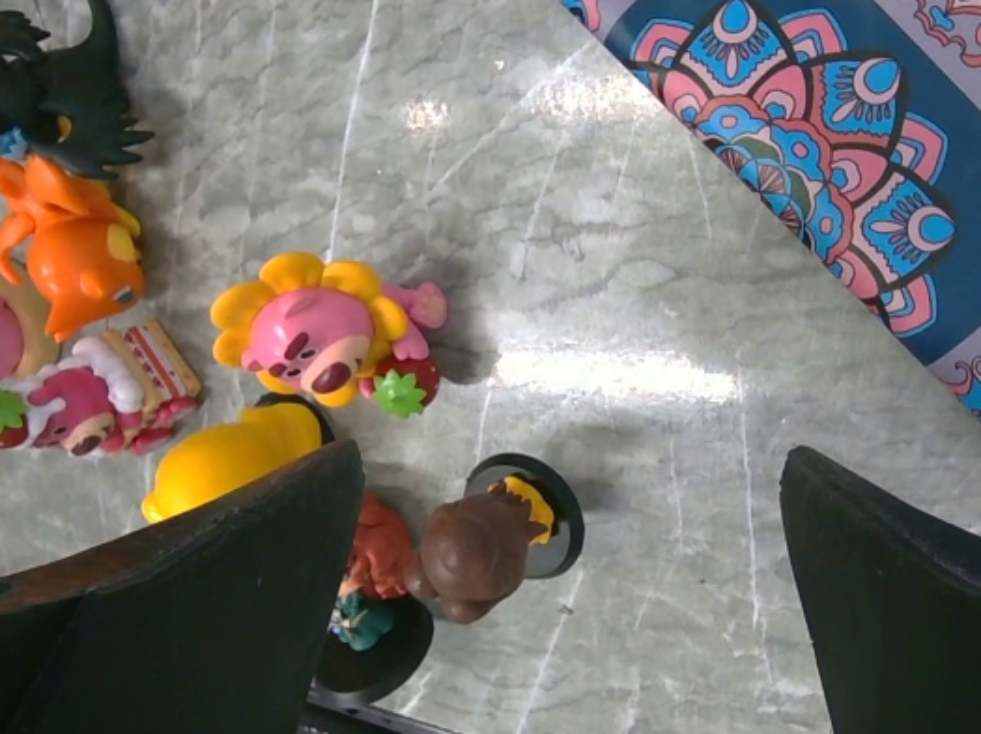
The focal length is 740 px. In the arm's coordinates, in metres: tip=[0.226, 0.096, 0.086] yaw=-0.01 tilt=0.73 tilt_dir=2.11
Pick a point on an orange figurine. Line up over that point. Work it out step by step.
Orange figurine: at (81, 260)
Going straight down, the gripper lands at: (689, 368)
Error right in the image ≈ -0.226 m
Error up in the image ≈ 0.025 m
Image right, in the arm's axes = (cos(yaw), sin(yaw)) = (cos(-0.01), sin(-0.01)) = (1.000, -0.010)
Image up, in the arm's axes = (-sin(yaw), cos(yaw)) = (0.010, 1.000)
Move = error right × image right + error up × image up = -0.226 × (1.000, -0.010) + 0.025 × (0.010, 1.000) = (-0.226, 0.027) m
New position = tip + move = (0.226, 0.096) + (-0.226, 0.027) = (0.000, 0.123) m
Distance to move = √((-0.226)² + 0.027²) = 0.228 m
Already lined up (within 0.02 m)? 0.228 ≥ 0.02, so no
